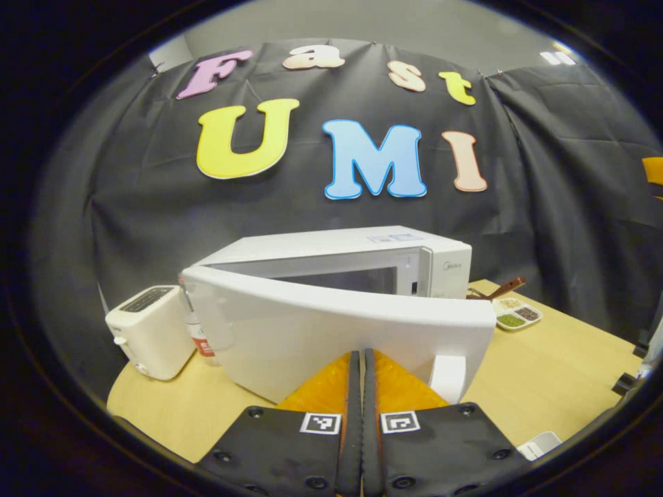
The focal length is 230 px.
Checking: how far is the bottle from my camera right now, in centimetres? Reply in plain English. Not visible? Then just say 'unknown'.
=> The depth is 36.8 cm.
Find the microwave door. Give the pixel, then the depth in centimetres. Not visible? Then just say 'unknown'.
=> (x=333, y=331), 15.3 cm
Point to the small divided dish. Not visible? Then just say 'unknown'.
=> (x=516, y=313)
Say whether the white door handle is located less than 20 cm from the camera that shot this. Write 1 for yes and 0 for no. Not visible? Then just say 'unknown'.
=> 1
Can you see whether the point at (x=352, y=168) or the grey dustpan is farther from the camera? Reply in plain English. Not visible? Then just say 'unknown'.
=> unknown
